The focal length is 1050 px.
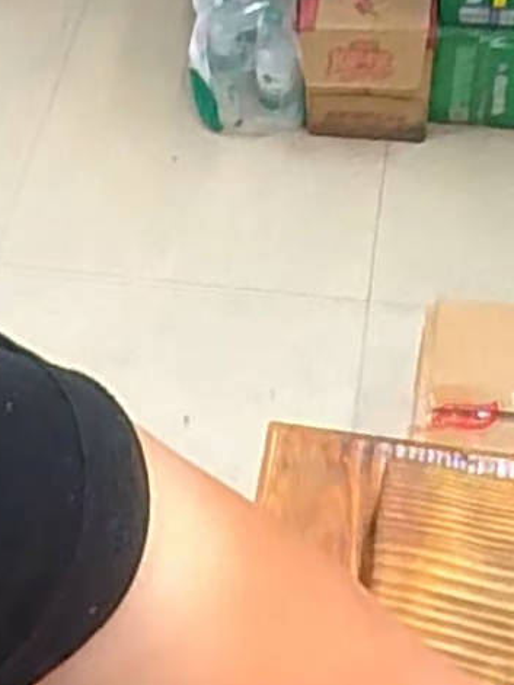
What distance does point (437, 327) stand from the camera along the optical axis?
0.939 metres

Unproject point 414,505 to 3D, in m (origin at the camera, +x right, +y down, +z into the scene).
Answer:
(0.091, 0.094, 0.604)

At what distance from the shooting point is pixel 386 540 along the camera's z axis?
59.5 centimetres

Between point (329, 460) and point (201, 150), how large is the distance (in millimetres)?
1238

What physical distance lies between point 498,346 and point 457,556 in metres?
0.398

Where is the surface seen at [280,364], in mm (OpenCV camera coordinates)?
(39, 35, 1697)

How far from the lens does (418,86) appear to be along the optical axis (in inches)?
62.89

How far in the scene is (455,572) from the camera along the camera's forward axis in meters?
0.588

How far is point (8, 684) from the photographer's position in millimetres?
291

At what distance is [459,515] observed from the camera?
0.603m

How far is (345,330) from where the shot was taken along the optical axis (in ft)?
5.468

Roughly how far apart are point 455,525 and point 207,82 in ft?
4.196

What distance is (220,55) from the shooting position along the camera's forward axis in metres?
1.698

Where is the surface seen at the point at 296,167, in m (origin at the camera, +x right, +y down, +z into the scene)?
(0.068, -0.299, 1.777)

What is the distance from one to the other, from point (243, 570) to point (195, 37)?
1.483 m

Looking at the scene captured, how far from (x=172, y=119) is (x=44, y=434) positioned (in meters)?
1.666

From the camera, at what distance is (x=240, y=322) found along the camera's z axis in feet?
5.506

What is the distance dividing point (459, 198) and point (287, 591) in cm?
147.5
